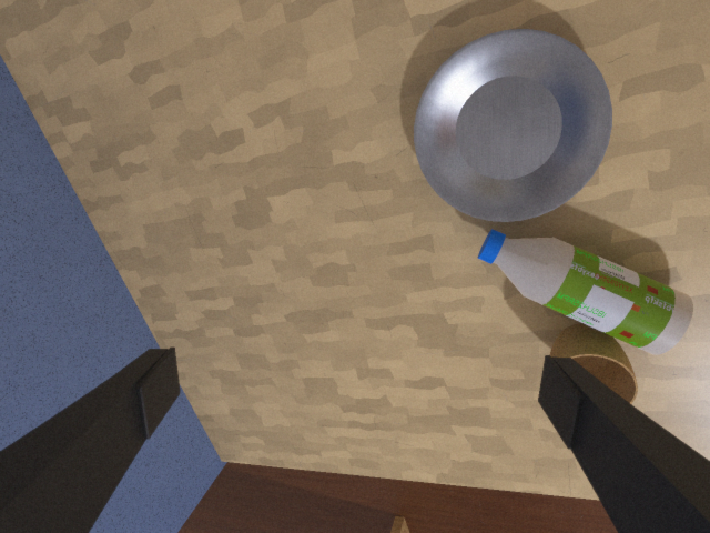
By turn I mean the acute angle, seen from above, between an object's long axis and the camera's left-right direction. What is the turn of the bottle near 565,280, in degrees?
18
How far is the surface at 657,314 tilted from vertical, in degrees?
59
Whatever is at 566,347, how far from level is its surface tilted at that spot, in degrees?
86
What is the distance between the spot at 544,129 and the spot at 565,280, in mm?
129
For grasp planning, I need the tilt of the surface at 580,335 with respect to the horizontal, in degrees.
82
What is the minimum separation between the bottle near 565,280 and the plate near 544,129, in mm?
7
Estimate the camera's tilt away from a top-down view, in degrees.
34
